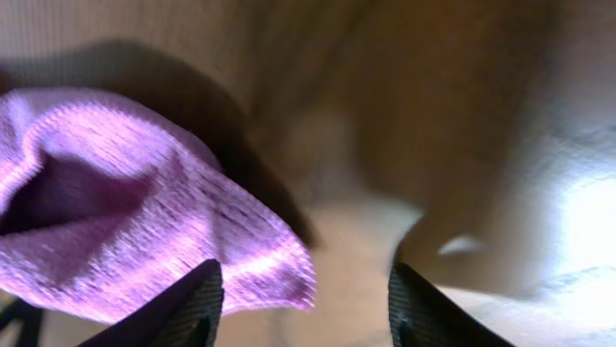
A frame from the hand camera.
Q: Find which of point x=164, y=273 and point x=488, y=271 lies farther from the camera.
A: point x=164, y=273
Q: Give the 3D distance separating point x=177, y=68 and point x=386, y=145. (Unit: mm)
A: 68
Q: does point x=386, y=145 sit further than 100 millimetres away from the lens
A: No.
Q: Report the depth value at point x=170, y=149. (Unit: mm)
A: 91
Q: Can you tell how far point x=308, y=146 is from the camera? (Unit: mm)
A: 89
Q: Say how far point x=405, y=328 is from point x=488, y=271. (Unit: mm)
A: 27
